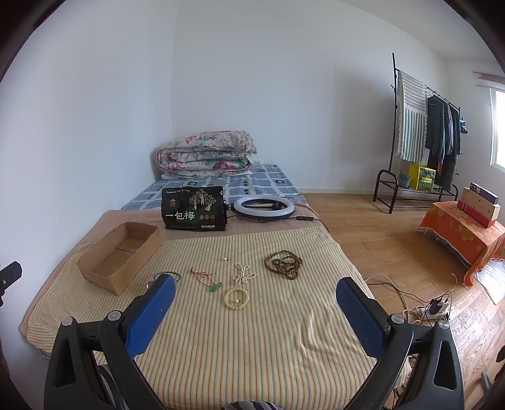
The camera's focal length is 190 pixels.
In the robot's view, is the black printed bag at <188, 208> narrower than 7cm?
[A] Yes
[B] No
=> B
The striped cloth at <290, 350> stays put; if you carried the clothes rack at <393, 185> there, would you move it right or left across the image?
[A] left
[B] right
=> A
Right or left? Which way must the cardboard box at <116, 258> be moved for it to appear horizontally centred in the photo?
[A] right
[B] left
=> A
